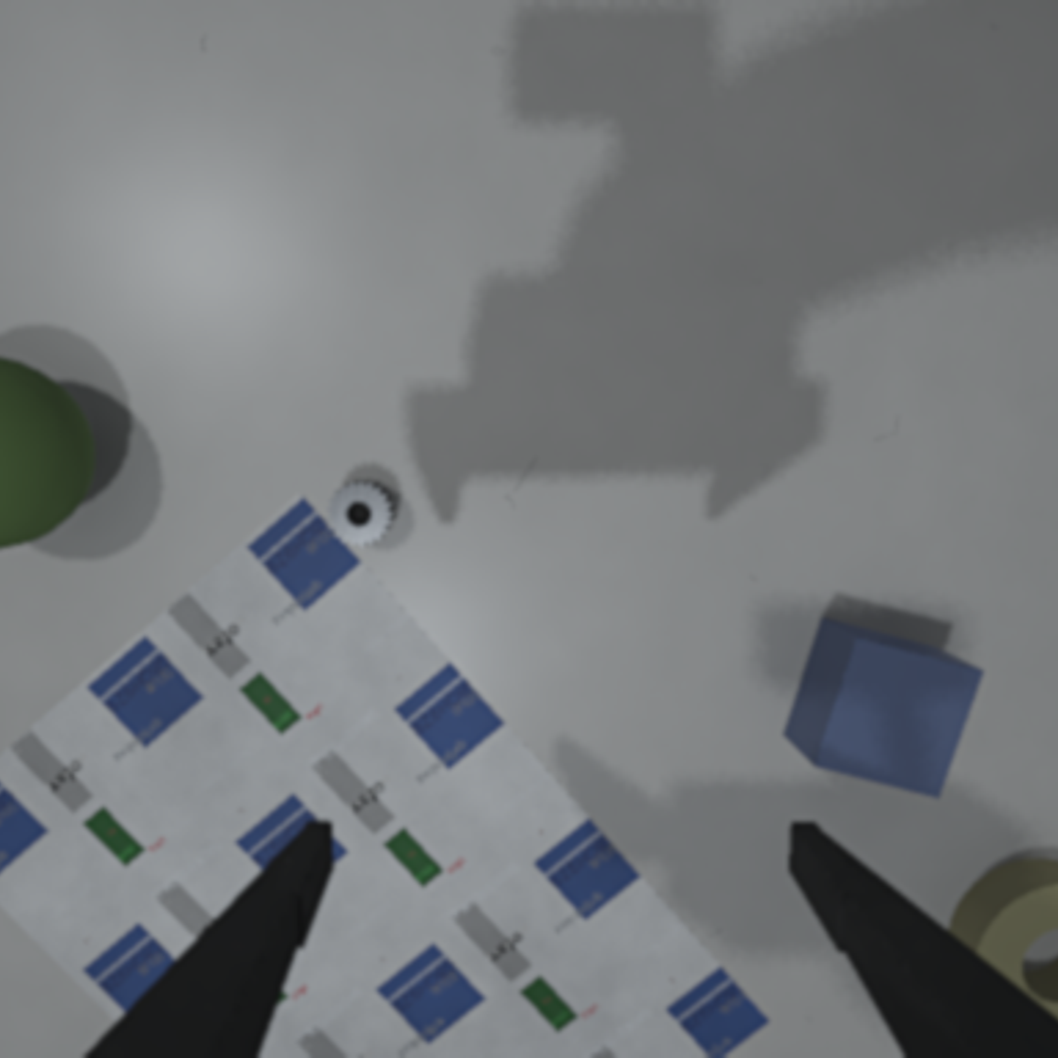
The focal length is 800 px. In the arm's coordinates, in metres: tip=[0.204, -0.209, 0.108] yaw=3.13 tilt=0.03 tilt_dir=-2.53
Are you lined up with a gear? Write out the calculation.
Gear: at (354, 522)
Where the gripper would land: (523, 637)
Error right in the picture ≈ -0.065 m
Error up in the picture ≈ 0.048 m
Picture right, in the arm's axes = (cos(yaw), sin(yaw)) = (cos(3.13), sin(3.13)) = (-1.000, 0.012)
Picture up, in the arm's axes = (-sin(yaw), cos(yaw)) = (-0.012, -1.000)
Move = error right * picture right + error up * picture up = -0.065 * (-1.000, 0.012) + 0.048 * (-0.012, -1.000) = (0.064, -0.049) m
New position = tip + move = (0.204, -0.209) + (0.064, -0.049) = (0.268, -0.258) m
Length of the move = sqrt(0.064^2 + (-0.049)^2) = 0.081 m
Lined up (within 0.02 m)? 0.081 >= 0.02, so no
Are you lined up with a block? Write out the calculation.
Block: at (883, 706)
Where the gripper would land: (523, 637)
Error right in the picture ≈ 0.128 m
Error up in the picture ≈ -0.019 m
Picture right, in the arm's axes = (cos(yaw), sin(yaw)) = (cos(3.13), sin(3.13)) = (-1.000, 0.012)
Picture up, in the arm's axes = (-sin(yaw), cos(yaw)) = (-0.012, -1.000)
Move = error right * picture right + error up * picture up = 0.128 * (-1.000, 0.012) + (-0.019) * (-0.012, -1.000) = (-0.128, 0.021) m
New position = tip + move = (0.204, -0.209) + (-0.128, 0.021) = (0.076, -0.188) m
Length of the move = sqrt((-0.128)^2 + 0.021^2) = 0.130 m
Lined up (within 0.02 m)? 0.130 >= 0.02, so no
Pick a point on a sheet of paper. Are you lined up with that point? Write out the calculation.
Sheet of paper: at (417, 803)
Where the gripper would land: (523, 637)
Error right in the picture ≈ -0.044 m
Error up in the picture ≈ -0.069 m
Picture right, in the arm's axes = (cos(yaw), sin(yaw)) = (cos(3.13), sin(3.13)) = (-1.000, 0.012)
Picture up, in the arm's axes = (-sin(yaw), cos(yaw)) = (-0.012, -1.000)
Move = error right * picture right + error up * picture up = -0.044 * (-1.000, 0.012) + (-0.069) * (-0.012, -1.000) = (0.045, 0.068) m
New position = tip + move = (0.204, -0.209) + (0.045, 0.068) = (0.249, -0.141) m
Length of the move = sqrt(0.045^2 + 0.068^2) = 0.082 m
Lined up (within 0.02 m)? 0.082 >= 0.02, so no
